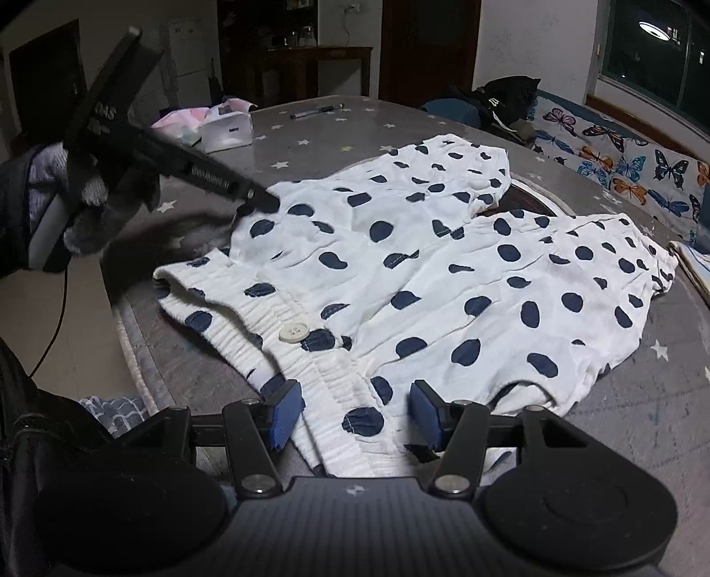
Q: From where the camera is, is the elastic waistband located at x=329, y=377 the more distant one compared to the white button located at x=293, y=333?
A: no
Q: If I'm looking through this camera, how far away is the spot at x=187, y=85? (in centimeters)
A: Looks like 321.9 cm.
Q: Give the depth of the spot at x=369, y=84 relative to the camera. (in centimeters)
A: About 236.9 cm from the camera.
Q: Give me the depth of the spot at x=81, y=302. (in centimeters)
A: About 121.8 cm.
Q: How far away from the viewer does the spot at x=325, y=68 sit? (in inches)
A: I'd say 99.6 in.
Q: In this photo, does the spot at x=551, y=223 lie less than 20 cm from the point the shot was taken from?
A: no
